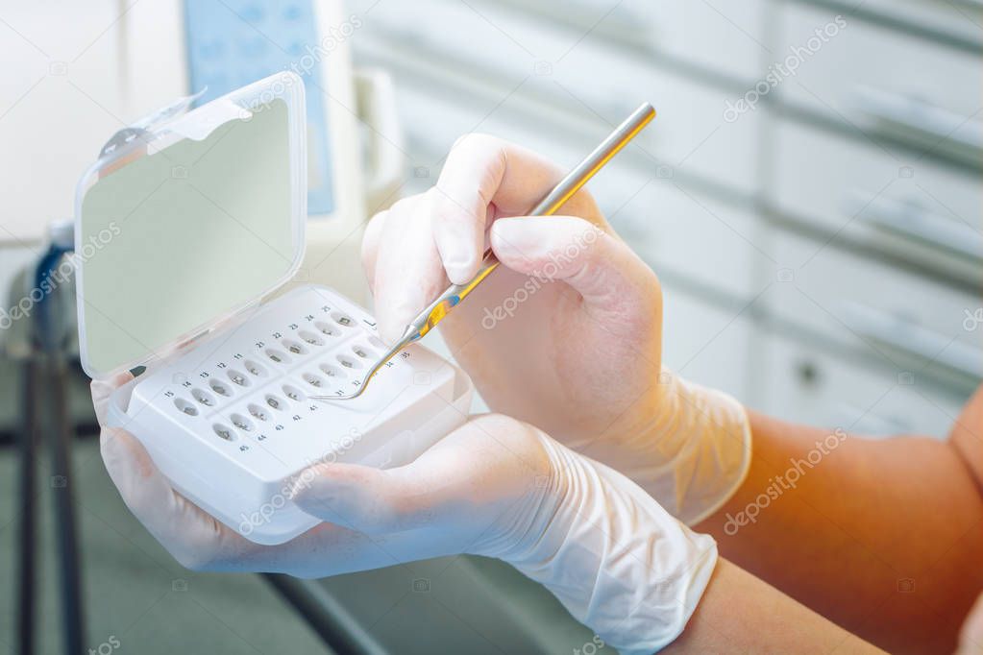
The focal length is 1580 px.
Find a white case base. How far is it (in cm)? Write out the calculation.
Location: (285, 427)
Edges: (111, 424), (465, 375)
Size in the image = √((465 - 111)² + (424 - 375)²) = 357 px
Physical size ≈ 11.1 cm
Depth = focal length × physical size / size in the image = 1580 × 11.1 / 357 = 49.1 cm
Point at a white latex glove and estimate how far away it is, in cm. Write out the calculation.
Location: (557, 323)
Edges: (425, 193), (731, 494)
Size in the image = √((731 - 425)² + (494 - 193)²) = 429 px
Physical size ≈ 15.8 cm
Depth = focal length × physical size / size in the image = 1580 × 15.8 / 429 = 58.2 cm
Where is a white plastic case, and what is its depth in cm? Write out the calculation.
Location: (241, 344)
Edges: (142, 132), (315, 521)
Size in the image = √((315 - 142)² + (521 - 132)²) = 426 px
Physical size ≈ 13.4 cm
Depth = focal length × physical size / size in the image = 1580 × 13.4 / 426 = 49.7 cm
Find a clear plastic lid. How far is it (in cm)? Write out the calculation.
Location: (189, 223)
Edges: (84, 367), (299, 79)
Size in the image = √((299 - 84)² + (367 - 79)²) = 359 px
Physical size ≈ 11.6 cm
Depth = focal length × physical size / size in the image = 1580 × 11.6 / 359 = 51.1 cm
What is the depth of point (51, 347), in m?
0.659
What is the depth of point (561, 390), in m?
0.592
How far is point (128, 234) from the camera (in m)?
0.488
